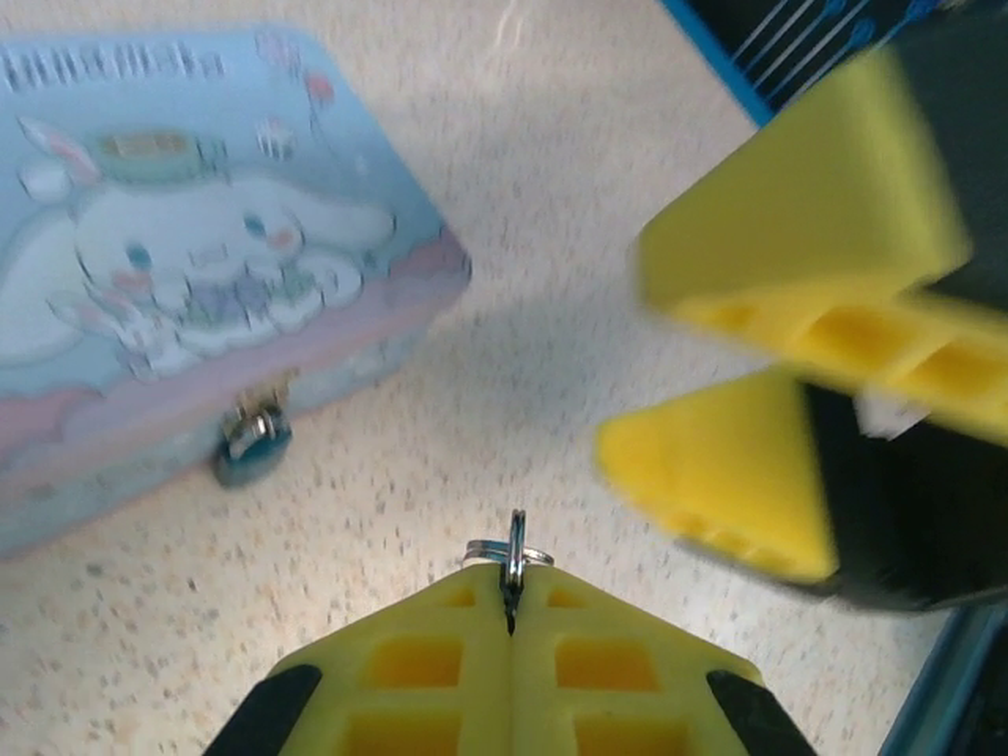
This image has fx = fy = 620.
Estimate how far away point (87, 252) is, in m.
0.164
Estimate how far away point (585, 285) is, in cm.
35.9
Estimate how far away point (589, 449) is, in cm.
30.7
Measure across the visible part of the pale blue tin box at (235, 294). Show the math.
Actual size ≈ 15.7 cm
Edge pixels: (235, 30), (235, 468)
Size in the image = 468 - 30 = 438 px
